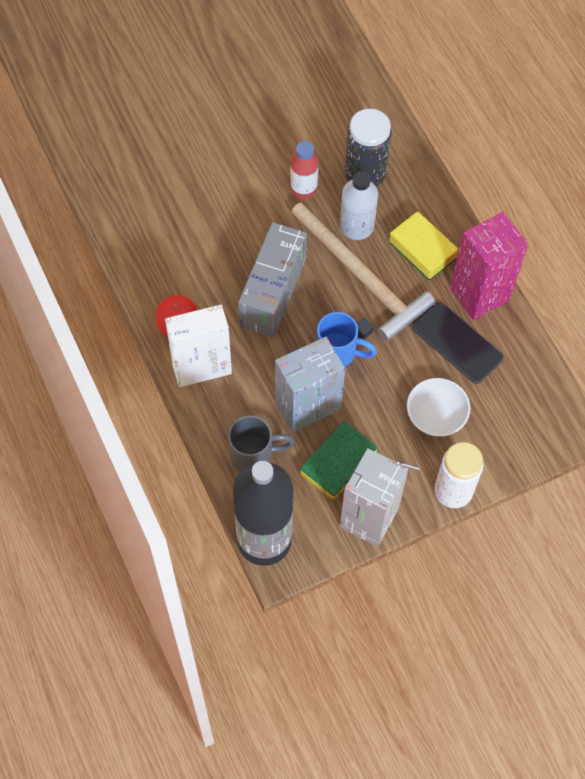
Which is nearest the camera out of the sponge at column 423, row 246 and the box at column 372, row 497? the box
Longest visible extent of the sponge at column 423, row 246? 0.11 m
Width of the sponge at column 423, row 246 please. 0.07 m
Can you estimate how wide the bottle at column 359, row 207 actually is? 0.06 m
Please report the distance between the lens and the bottle at column 359, row 207. 2.35 m
